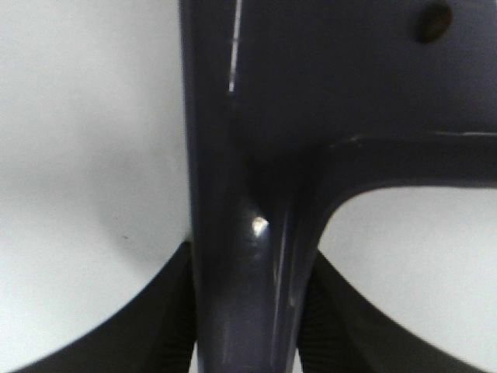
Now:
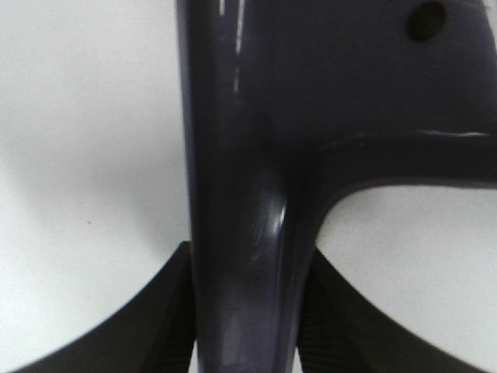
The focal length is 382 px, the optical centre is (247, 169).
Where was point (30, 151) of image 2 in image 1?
[64, 173]
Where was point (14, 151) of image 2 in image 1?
[47, 176]
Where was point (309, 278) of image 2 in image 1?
on the gripper
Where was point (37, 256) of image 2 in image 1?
[76, 277]
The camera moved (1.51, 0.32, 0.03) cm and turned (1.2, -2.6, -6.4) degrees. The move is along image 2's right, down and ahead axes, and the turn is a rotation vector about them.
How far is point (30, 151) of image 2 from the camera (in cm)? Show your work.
Match in image 1: (64, 173)
Lens distortion: small
Corrected for the turn = (64, 173) rotated by (-1.2, 2.6, 6.4) degrees = (85, 162)
Disparity in x = 85 - 30 = 55 px
Pixels from centre = 85 - 247 = -162 px
Depth = (focal length * move right - pixels from centre * move ahead) / disparity = (382 * 1.51 - (-162) * 0.03) / 55 = (576.82 - (-4.86)) / 55 = 581.68 / 55 = 10.6 cm
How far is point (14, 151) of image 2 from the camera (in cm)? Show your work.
Match in image 1: (47, 176)
Lens distortion: small
Corrected for the turn = (47, 176) rotated by (-1.2, 2.6, 6.4) degrees = (69, 163)
Disparity in x = 69 - 14 = 55 px
Pixels from centre = 69 - 247 = -178 px
Depth = (focal length * move right - pixels from centre * move ahead) / disparity = (382 * 1.51 - (-178) * 0.03) / 55 = (576.82 - (-5.34)) / 55 = 582.16 / 55 = 10.6 cm
